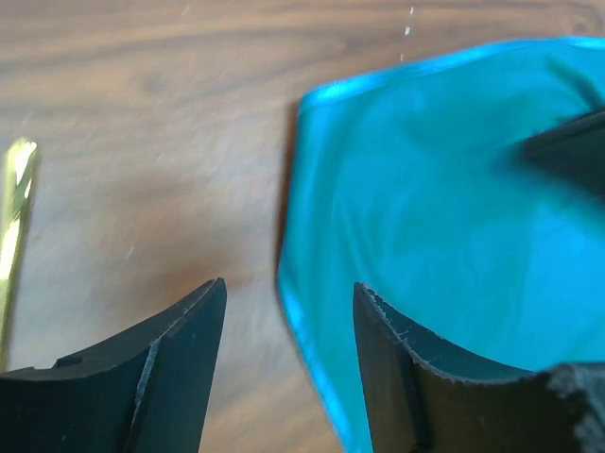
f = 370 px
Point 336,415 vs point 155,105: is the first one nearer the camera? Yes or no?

no

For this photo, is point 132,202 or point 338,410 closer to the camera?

point 132,202

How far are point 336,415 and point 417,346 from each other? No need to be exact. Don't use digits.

eighteen centimetres

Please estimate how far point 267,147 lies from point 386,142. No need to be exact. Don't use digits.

eight centimetres

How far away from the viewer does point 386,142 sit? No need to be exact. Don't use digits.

twenty-four centimetres

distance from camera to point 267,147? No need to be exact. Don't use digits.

twenty-one centimetres

